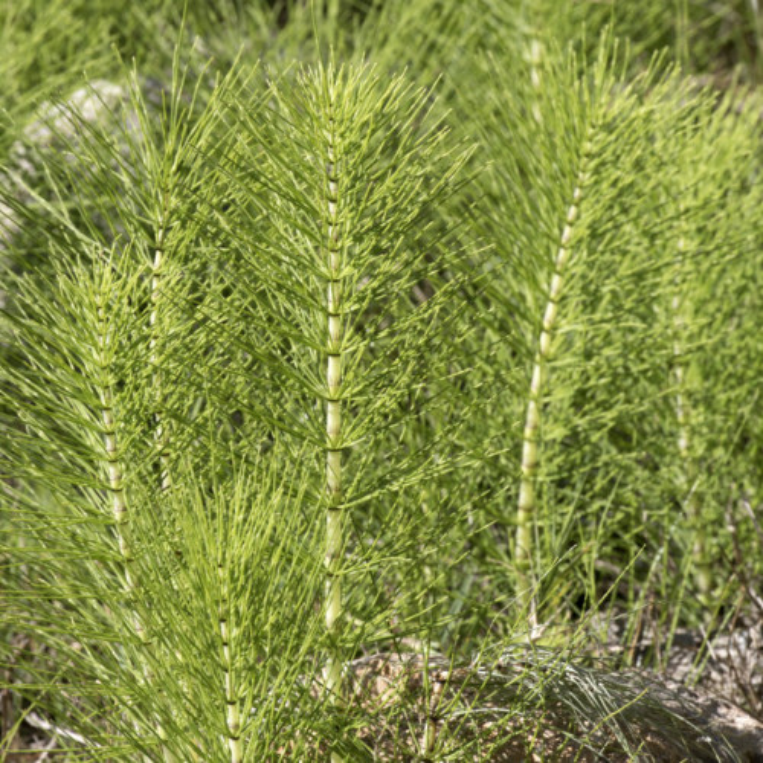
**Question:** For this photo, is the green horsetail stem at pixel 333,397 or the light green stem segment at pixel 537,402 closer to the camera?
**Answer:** green horsetail stem

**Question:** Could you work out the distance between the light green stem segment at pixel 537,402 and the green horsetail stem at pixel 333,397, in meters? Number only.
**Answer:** 0.43

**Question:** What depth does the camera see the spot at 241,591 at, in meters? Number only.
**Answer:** 1.45

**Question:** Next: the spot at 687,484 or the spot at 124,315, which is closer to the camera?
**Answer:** spot at 124,315

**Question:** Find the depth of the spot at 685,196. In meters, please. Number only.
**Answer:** 2.17

